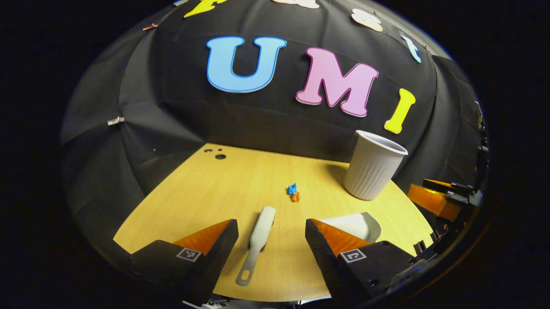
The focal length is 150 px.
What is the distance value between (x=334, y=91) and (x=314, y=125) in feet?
0.629

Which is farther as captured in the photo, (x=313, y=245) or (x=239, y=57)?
(x=239, y=57)

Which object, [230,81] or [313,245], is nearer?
[313,245]

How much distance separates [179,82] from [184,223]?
0.628 meters

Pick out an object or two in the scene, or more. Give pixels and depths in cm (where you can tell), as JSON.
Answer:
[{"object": "small white broom", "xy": [258, 239]}, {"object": "pale wooden desktop", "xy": [198, 194], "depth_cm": 38.6}, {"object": "square coded tags", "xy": [189, 254], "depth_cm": 5.6}]

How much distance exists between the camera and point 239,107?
0.560 metres

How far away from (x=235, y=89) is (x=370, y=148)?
0.540 m

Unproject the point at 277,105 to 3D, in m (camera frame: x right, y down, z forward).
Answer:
(0.012, -0.226, 0.557)

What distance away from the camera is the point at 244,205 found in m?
0.388

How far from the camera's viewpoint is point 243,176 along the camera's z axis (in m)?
0.513

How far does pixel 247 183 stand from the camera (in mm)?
481

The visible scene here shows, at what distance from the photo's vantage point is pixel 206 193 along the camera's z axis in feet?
1.305

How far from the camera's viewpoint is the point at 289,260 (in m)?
0.241

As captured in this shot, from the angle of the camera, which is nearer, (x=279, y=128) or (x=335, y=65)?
(x=335, y=65)

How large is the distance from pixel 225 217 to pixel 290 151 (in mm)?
464

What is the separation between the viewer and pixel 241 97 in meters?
0.530

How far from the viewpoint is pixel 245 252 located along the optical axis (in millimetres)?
242

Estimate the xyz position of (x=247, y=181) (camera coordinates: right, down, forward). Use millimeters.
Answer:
(-98, 108, 494)
